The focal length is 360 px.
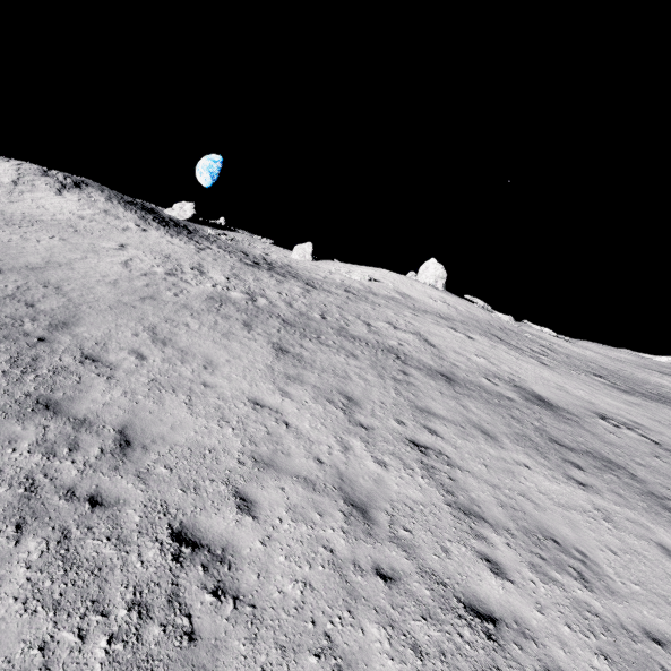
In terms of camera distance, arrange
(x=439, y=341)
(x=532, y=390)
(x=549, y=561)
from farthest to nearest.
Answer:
(x=439, y=341) → (x=532, y=390) → (x=549, y=561)

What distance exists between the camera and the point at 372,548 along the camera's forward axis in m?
5.57

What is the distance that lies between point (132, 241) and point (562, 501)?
26.5 meters

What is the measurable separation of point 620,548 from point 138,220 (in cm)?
3601

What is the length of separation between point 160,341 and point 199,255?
17426 millimetres

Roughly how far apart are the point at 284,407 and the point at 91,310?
24.2 feet

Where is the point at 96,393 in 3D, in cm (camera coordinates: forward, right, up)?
(739, -490, -119)

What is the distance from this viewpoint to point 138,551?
4.45 m

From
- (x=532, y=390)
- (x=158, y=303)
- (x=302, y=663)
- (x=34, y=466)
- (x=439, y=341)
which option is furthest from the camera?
(x=439, y=341)

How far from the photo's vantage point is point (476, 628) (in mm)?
4768

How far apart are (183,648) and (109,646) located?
0.69m

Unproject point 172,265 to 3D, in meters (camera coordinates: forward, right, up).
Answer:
(20.88, -9.45, 4.07)

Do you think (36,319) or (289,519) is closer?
(289,519)

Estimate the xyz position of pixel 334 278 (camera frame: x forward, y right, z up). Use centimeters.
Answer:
(3410, -10, 533)

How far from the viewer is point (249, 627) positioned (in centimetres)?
399

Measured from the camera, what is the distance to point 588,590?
5.94m

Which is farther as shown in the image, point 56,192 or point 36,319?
point 56,192

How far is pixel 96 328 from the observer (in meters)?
10.3

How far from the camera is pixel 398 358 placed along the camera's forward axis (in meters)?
15.5

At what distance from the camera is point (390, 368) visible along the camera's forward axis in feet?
46.0

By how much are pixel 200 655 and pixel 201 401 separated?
5203mm

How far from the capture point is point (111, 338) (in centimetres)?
992

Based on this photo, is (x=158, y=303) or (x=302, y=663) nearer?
(x=302, y=663)
